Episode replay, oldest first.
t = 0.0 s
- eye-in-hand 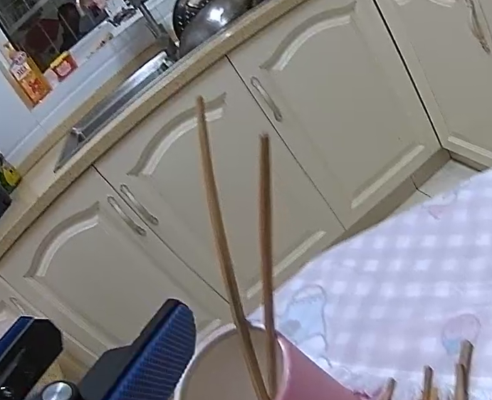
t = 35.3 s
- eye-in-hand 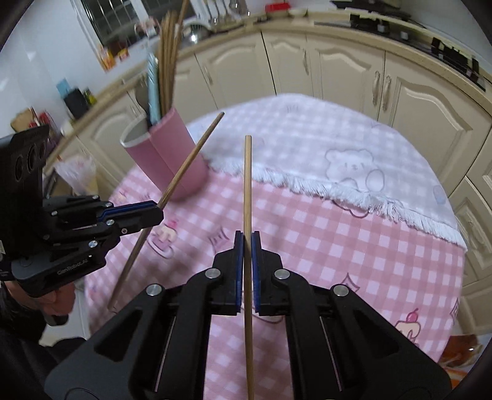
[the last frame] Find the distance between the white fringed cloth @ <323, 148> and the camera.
The z-distance from the camera to the white fringed cloth @ <323, 148> is 0.238 meters.
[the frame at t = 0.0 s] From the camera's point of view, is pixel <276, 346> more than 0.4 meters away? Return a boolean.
false
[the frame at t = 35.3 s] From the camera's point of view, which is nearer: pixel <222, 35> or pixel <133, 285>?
Pixel <222, 35> and pixel <133, 285> differ in depth, and the closer of them is pixel <133, 285>.
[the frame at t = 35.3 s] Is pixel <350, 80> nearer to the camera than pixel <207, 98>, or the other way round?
Comparing pixel <207, 98> with pixel <350, 80>, the nearer to the camera is pixel <350, 80>.
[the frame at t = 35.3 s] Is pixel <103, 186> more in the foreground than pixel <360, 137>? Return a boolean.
false
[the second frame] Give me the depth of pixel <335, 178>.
The camera's distance to pixel <335, 178> comes out to 0.207 meters.
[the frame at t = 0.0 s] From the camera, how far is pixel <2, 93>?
Pixel <2, 93> appears at a camera distance of 1.419 meters.
